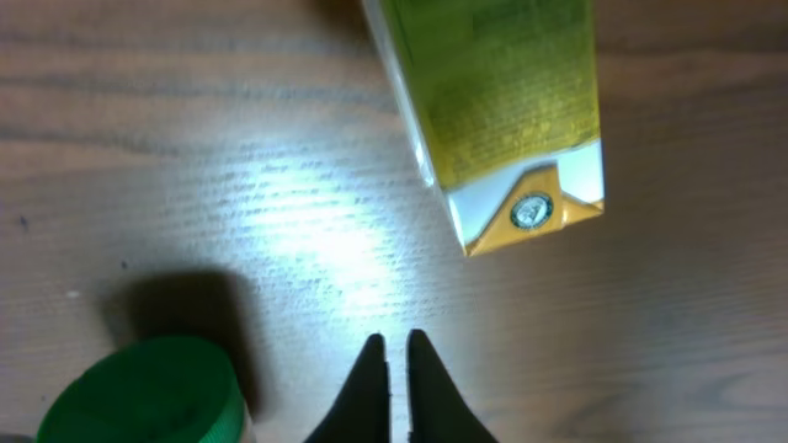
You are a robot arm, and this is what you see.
<question>What is the separation between the fingertips and the green screw cap near (156,394)? Roughly is fine. Tell me briefly.</question>
<answer>The green screw cap near (156,394) is 11 cm away.</answer>
